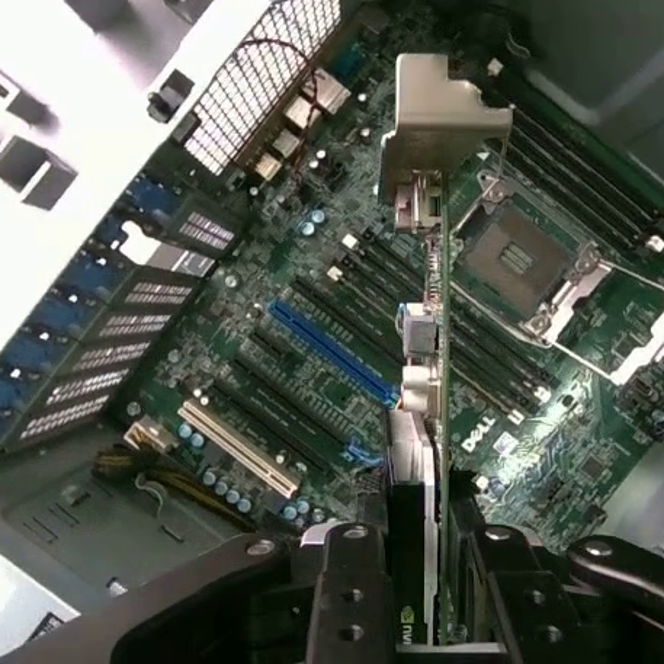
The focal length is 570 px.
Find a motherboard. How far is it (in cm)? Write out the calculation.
Pixel: (272, 381)
Edge pixels: (245, 514), (555, 107)
Apparent span = √((555 - 245)² + (514 - 107)²) = 512 px
Real span ≈ 31.8 cm
Distance = focal length × real span / apparent span = 570 × 31.8 / 512 = 35.4 cm
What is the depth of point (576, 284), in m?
0.35
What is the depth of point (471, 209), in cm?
35.0
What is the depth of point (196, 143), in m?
0.26
